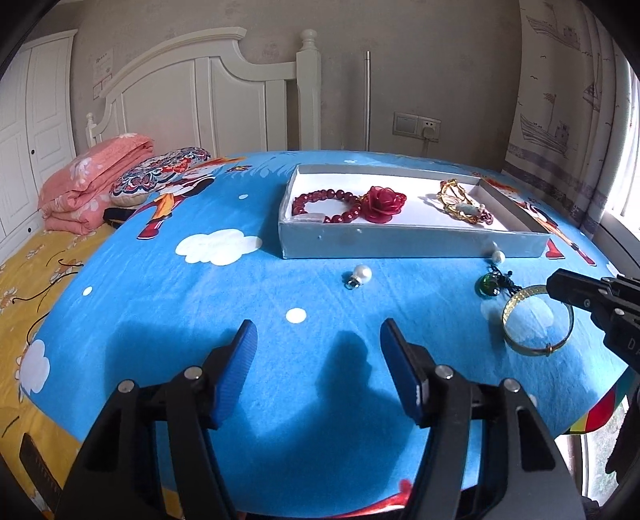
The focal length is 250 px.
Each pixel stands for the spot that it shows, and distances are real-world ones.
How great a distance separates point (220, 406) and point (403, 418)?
8.6cm

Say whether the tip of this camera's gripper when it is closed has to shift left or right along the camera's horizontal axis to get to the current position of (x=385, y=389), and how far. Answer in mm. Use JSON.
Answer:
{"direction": "right", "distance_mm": 34}

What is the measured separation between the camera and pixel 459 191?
28.3cm

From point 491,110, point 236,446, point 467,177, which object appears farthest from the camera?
point 491,110

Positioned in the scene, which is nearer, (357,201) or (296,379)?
(296,379)

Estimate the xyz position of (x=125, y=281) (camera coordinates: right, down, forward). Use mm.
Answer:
(-179, 17, 175)

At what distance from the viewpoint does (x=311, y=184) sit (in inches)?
12.21

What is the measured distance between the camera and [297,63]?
624 mm

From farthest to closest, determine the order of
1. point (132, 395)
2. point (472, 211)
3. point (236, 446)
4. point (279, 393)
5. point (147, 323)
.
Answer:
1. point (472, 211)
2. point (147, 323)
3. point (279, 393)
4. point (236, 446)
5. point (132, 395)

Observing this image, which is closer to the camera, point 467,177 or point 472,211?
point 472,211

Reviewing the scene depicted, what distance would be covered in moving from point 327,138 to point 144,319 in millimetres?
867

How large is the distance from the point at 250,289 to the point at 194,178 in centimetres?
32.3

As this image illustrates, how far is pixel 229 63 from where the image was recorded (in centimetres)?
65.9

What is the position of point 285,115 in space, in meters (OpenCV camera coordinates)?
(-0.123, -0.531, 0.765)

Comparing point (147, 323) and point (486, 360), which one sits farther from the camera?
point (147, 323)

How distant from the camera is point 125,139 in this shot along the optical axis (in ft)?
2.42

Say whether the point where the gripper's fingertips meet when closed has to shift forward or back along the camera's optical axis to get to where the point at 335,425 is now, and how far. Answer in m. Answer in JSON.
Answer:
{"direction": "back", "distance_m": 0.033}

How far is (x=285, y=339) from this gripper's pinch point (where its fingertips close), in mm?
23

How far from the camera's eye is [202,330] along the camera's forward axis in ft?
0.46

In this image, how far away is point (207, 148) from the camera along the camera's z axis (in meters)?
0.89

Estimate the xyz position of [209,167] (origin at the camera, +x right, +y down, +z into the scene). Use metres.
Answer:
(-0.217, -0.191, 0.429)

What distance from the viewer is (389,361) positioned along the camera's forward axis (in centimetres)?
10.2

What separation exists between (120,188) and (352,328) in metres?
0.76

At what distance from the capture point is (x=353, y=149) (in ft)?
2.76

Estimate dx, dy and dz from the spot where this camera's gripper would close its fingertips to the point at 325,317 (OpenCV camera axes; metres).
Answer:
(0.004, -0.001, 0.021)

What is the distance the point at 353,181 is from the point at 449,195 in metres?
0.13

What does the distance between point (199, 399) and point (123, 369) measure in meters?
0.10
